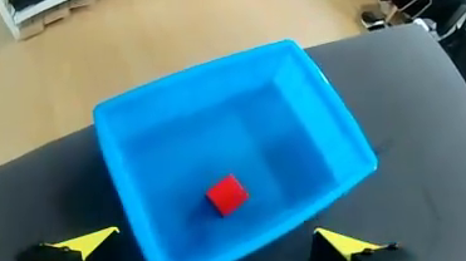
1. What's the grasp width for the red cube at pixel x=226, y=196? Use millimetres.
Just about 30 millimetres.
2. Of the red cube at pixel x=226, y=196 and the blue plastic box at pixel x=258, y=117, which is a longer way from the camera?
the blue plastic box
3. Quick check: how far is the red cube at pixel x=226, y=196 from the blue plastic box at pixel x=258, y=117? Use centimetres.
Close to 11.2 centimetres.
